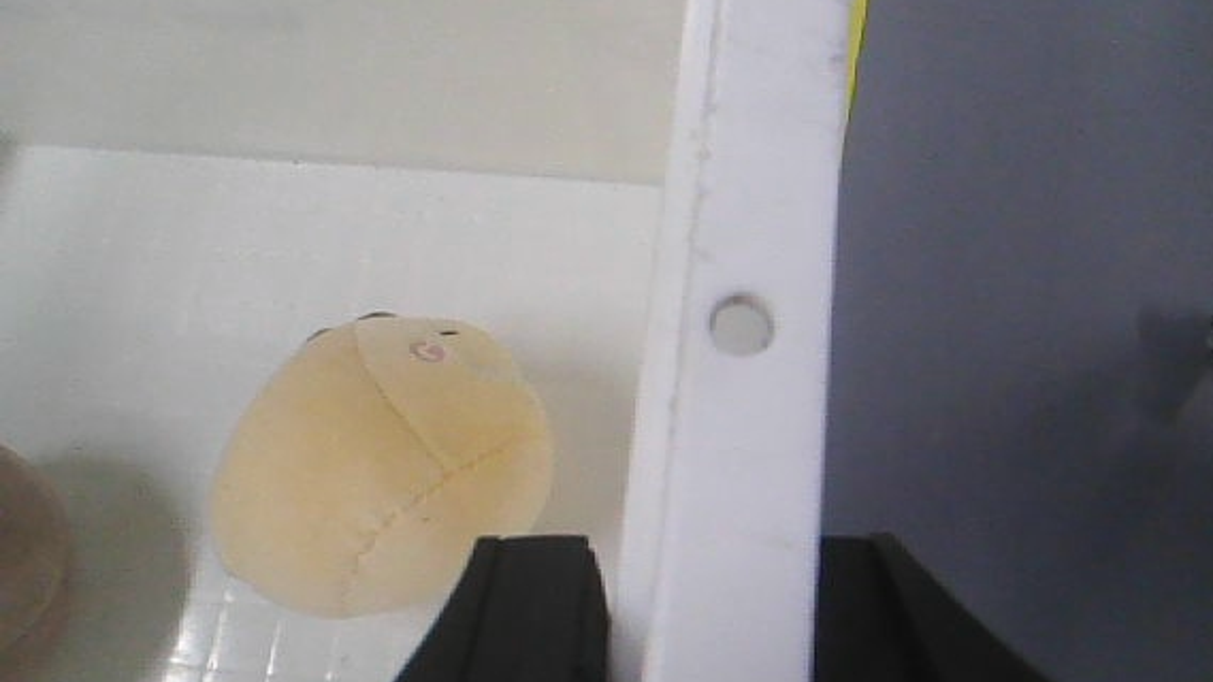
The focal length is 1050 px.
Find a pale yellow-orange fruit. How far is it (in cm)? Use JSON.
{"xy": [382, 461], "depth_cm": 26.2}
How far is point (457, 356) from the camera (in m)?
0.287
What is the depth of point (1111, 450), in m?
1.155
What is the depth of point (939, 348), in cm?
122.4
